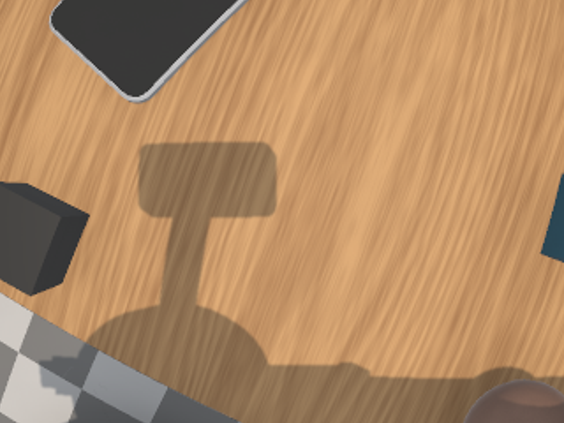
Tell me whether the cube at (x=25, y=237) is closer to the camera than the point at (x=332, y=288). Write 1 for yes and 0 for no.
1
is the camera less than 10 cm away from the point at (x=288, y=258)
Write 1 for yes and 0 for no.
0
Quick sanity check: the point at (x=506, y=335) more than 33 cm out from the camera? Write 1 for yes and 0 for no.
0
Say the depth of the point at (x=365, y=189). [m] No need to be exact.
0.26 m
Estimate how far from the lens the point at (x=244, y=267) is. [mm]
257 mm
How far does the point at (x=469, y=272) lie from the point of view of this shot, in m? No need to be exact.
0.26 m
